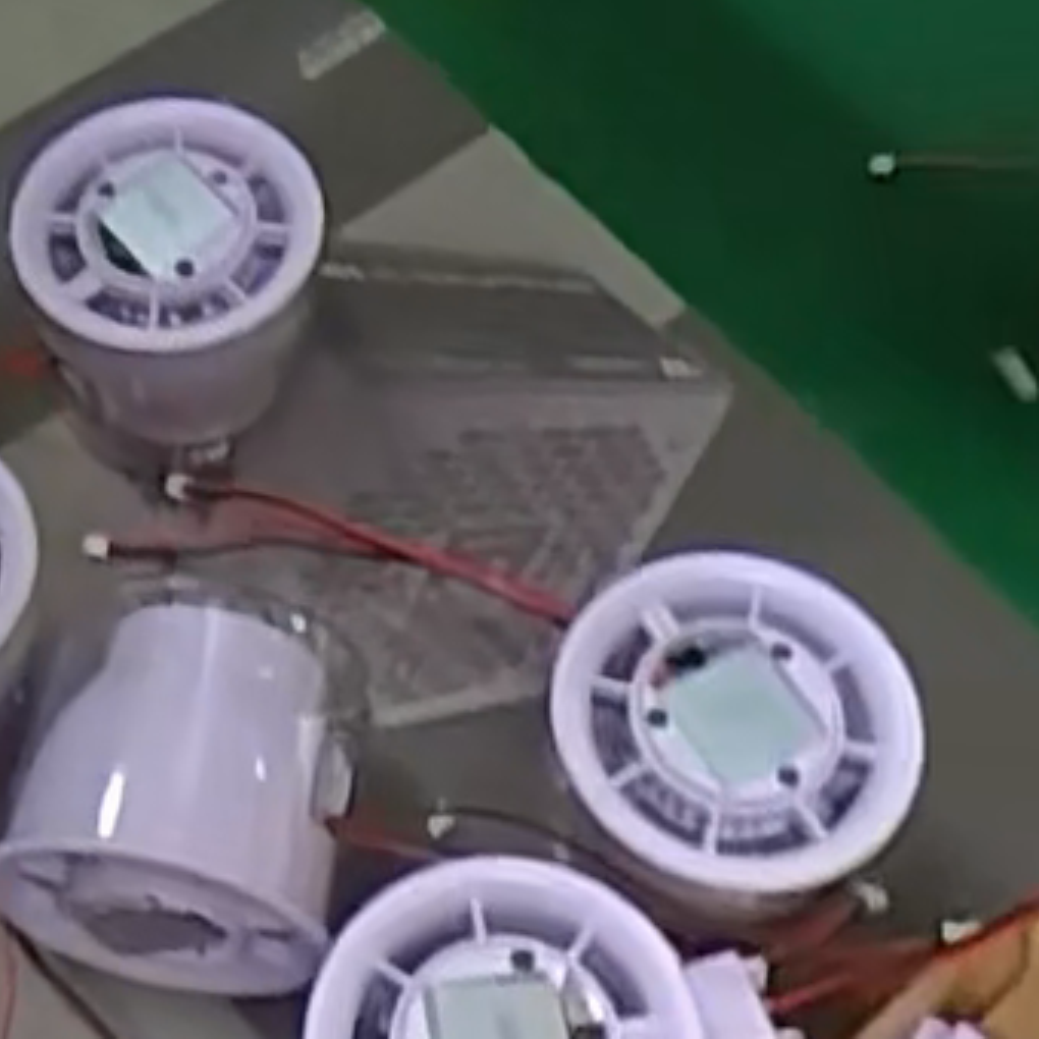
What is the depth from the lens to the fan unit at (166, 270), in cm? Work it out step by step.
Edge pixels: (166, 95), (166, 447)
True size across the line of sight ≈ 7.1 cm
Size in the image = 447 − 95 = 352 px
Focal length ≈ 1980 px
Distance from the camera = focal length × true size ÷ size in the image = 1980 × 7.1 ÷ 352 = 39.9 cm
